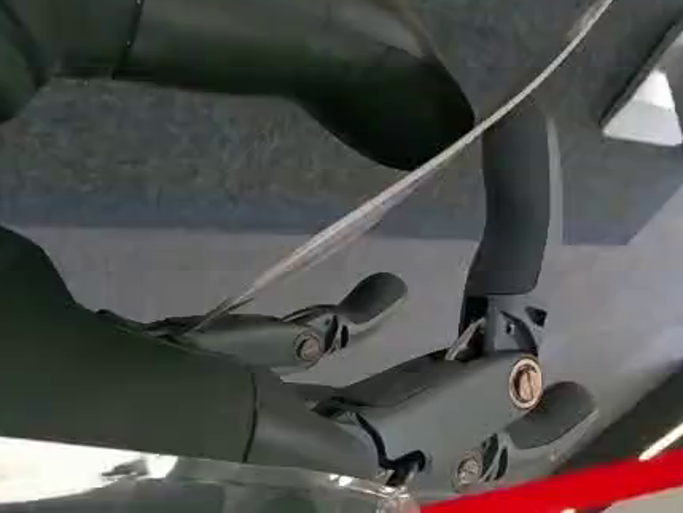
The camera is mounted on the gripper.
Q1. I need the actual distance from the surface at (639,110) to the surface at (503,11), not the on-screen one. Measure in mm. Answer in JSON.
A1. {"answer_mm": 454}

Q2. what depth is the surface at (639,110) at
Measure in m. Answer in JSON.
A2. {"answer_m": 1.430}

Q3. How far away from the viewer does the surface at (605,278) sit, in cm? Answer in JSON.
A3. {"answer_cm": 212.2}

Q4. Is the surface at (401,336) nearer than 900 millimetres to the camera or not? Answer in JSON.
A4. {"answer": false}

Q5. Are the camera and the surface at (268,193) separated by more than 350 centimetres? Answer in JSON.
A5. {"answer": false}

